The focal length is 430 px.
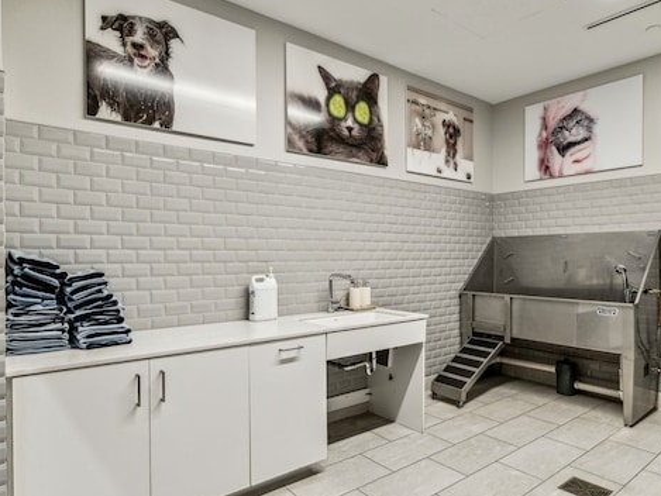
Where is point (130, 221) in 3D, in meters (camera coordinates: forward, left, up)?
(2.61, 1.21, 0.15)

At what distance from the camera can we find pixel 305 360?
2622mm

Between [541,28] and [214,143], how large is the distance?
273 centimetres

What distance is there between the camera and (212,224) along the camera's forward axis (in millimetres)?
2938

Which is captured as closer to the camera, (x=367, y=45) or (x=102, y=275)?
(x=102, y=275)

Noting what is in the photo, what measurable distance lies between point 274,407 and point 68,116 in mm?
2028

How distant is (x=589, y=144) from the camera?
4.38 m

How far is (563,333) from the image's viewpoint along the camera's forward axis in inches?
154

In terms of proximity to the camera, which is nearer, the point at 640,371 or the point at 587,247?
the point at 640,371

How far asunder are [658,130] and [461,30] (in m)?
2.09

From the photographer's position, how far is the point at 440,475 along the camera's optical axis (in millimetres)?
2679

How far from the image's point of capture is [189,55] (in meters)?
2.88

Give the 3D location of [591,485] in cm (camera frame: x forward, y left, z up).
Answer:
(255, -157, -144)

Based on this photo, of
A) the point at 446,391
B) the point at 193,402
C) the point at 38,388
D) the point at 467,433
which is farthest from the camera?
the point at 446,391

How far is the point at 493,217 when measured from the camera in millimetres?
5213

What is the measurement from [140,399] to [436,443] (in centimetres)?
217

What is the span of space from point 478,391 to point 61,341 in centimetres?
381

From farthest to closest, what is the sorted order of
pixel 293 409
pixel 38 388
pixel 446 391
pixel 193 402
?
1. pixel 446 391
2. pixel 293 409
3. pixel 193 402
4. pixel 38 388

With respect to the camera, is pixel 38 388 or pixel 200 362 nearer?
pixel 38 388

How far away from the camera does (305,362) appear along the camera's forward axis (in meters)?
2.62

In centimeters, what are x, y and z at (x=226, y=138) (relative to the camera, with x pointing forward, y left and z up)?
(301, 72, 75)

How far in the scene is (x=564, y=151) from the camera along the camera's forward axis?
15.0 feet

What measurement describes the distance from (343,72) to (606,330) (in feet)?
10.2
